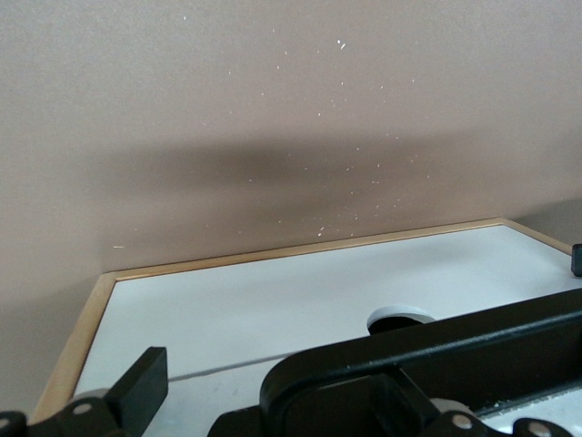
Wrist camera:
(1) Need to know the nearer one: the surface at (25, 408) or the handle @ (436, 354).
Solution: the handle @ (436, 354)
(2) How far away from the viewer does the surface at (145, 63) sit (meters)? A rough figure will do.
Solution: 0.21 m
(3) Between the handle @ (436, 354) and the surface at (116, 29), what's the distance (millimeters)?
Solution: 225 mm
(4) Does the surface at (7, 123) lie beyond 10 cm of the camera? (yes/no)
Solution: yes
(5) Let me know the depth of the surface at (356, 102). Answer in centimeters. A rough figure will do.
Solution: 25 cm
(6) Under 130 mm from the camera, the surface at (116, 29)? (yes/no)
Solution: no
